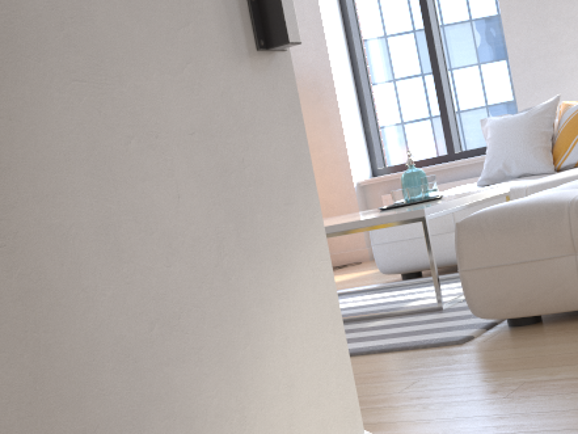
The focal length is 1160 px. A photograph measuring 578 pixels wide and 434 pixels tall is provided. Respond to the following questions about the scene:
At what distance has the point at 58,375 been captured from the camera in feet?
5.45

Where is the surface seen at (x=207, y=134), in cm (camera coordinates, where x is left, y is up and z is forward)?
(15, 15, 211)

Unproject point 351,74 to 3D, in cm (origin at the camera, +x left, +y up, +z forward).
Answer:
(-47, 108, 900)

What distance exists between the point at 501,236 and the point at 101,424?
8.39ft

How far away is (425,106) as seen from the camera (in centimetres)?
891

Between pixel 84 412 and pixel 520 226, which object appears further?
pixel 520 226

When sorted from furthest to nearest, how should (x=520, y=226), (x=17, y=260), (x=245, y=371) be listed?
(x=520, y=226), (x=245, y=371), (x=17, y=260)

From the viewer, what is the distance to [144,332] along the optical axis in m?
1.86

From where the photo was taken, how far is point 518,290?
4.05m

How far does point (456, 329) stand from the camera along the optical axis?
169 inches

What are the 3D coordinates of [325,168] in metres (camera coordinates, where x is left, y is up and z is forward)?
(-0.27, 0.36, 8.84)

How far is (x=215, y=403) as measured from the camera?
1995 millimetres

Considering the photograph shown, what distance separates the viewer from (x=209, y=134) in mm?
2119

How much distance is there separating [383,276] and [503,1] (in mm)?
2145

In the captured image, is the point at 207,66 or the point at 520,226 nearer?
the point at 207,66

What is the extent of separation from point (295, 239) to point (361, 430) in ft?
1.45

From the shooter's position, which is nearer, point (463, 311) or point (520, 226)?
point (520, 226)

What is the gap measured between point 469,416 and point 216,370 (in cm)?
106

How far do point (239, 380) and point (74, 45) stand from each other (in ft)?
2.18

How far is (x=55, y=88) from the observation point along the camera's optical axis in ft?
5.79

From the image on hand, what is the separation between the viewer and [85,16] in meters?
1.86

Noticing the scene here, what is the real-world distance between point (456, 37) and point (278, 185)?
666 cm

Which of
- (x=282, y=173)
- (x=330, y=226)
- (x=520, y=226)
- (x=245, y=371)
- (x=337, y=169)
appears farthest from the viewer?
(x=337, y=169)
